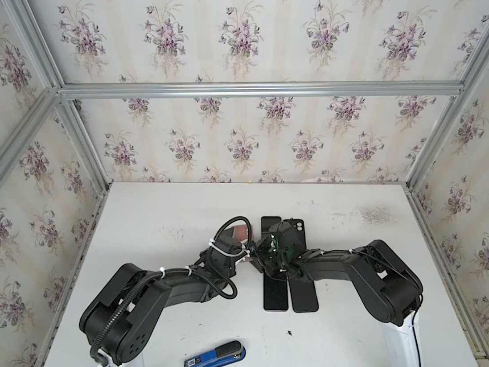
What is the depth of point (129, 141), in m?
1.158
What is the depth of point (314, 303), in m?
0.928
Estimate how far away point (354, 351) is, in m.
0.856
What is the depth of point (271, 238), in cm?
84.6
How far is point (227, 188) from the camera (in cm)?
126.2
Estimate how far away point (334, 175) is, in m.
1.283
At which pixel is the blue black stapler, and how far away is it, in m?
(233, 350), 0.793 m
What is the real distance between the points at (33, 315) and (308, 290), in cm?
75.4
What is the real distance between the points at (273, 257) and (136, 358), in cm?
46.5
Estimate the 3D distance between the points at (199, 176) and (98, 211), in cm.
39.5
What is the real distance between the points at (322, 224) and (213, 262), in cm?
49.7
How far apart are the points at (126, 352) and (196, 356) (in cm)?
36.2
